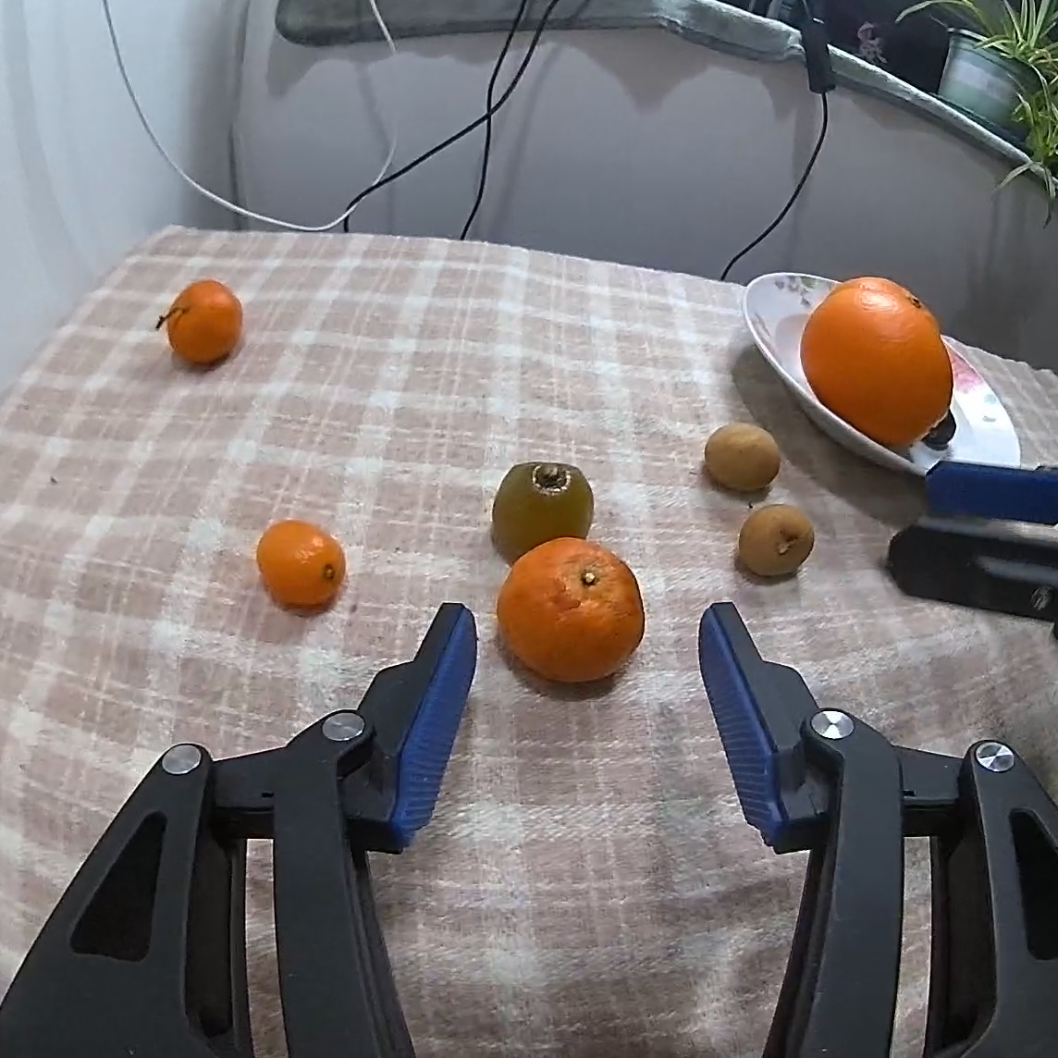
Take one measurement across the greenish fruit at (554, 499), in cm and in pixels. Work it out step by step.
True size ≈ 3.2 cm
Endpoints: (492, 521), (590, 488)
Size in the image = √((590 - 492)² + (521 - 488)²) = 103 px
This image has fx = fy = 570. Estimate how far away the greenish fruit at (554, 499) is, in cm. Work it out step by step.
Depth = focal length × true size / size in the image = 570 × 3.2 / 103 = 17.7 cm
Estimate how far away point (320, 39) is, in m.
0.319
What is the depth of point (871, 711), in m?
0.161
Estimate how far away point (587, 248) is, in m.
0.504
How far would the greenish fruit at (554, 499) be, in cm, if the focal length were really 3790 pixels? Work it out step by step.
Depth = focal length × true size / size in the image = 3790 × 3.2 / 103 = 117.7 cm
